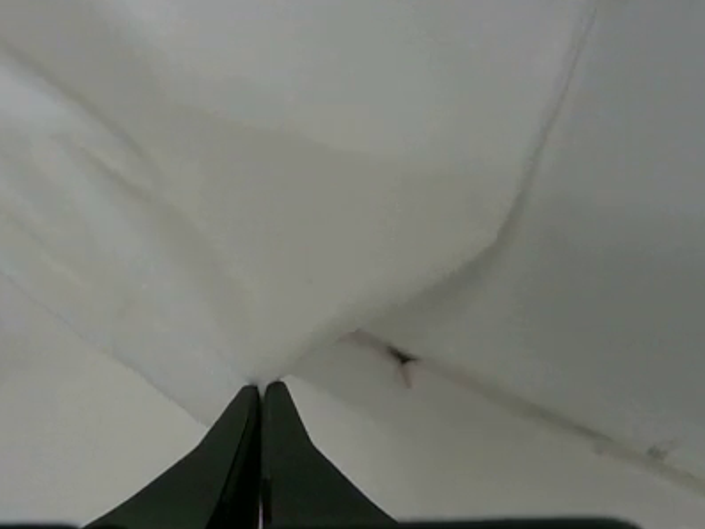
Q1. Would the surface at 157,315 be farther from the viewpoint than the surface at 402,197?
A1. Yes

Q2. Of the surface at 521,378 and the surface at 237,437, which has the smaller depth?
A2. The surface at 237,437

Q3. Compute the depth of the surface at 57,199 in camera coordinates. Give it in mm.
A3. 288 mm

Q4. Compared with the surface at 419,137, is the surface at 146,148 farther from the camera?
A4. Yes

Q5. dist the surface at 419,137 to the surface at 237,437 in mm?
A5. 134 mm

